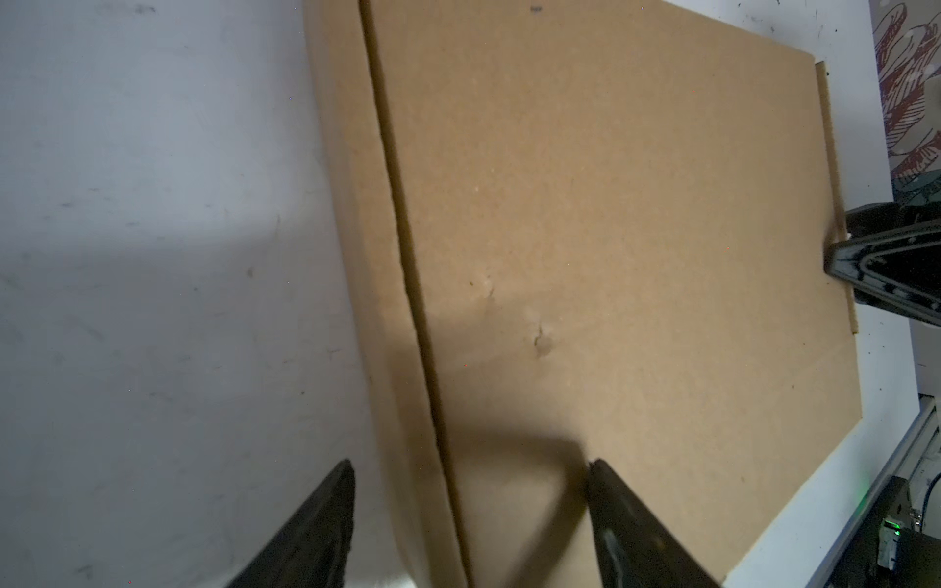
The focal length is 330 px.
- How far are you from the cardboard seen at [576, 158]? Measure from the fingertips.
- 0.094 m
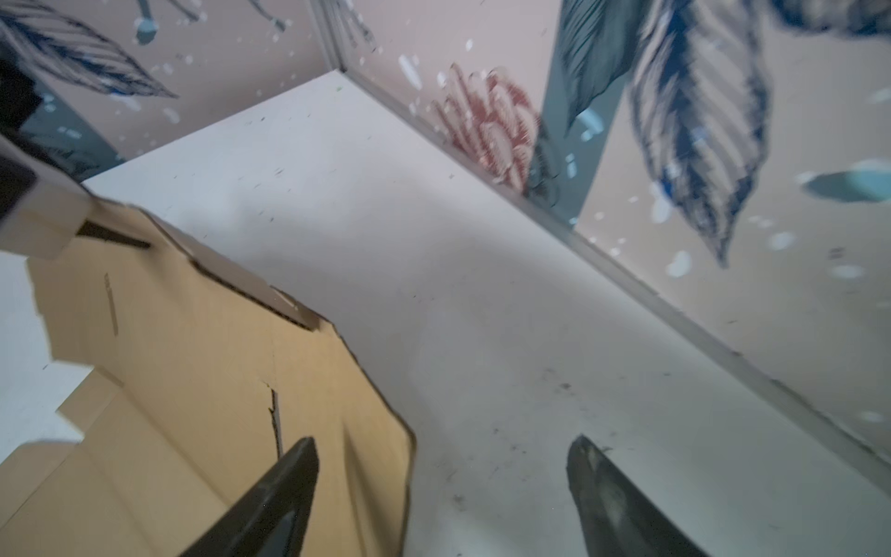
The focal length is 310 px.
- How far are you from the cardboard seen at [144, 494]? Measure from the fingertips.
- 0.325 m
